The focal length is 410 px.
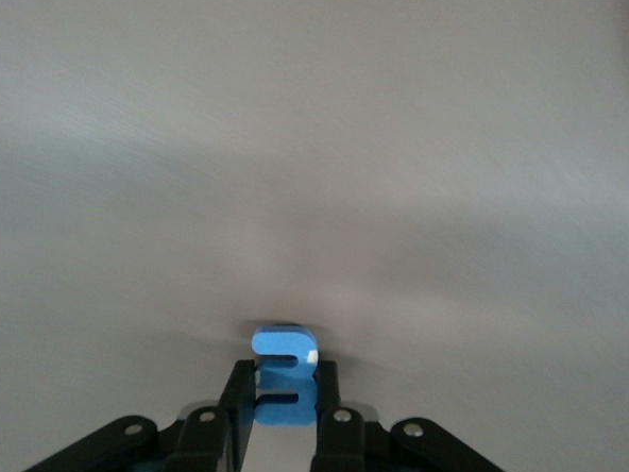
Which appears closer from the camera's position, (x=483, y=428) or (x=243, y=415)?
(x=243, y=415)

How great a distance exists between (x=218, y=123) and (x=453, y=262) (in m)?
0.101

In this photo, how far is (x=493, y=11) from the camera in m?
0.144

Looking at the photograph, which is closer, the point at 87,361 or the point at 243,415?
the point at 243,415

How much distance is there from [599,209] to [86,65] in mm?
195

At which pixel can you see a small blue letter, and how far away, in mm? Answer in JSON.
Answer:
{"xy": [285, 352], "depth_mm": 148}

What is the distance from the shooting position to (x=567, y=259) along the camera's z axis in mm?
153

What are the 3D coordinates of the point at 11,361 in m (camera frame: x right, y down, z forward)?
(-0.124, 0.052, 0.164)

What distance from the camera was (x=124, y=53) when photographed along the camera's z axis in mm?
149

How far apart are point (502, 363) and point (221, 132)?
0.138 meters

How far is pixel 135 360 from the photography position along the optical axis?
0.163m

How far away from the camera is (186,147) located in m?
0.153

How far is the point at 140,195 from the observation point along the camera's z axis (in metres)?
0.155

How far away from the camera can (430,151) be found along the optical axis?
5.91 inches

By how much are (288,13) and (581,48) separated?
0.339ft

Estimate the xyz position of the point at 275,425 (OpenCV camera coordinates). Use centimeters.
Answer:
(-1.4, 7.0, 14.9)

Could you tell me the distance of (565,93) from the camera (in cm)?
14.7
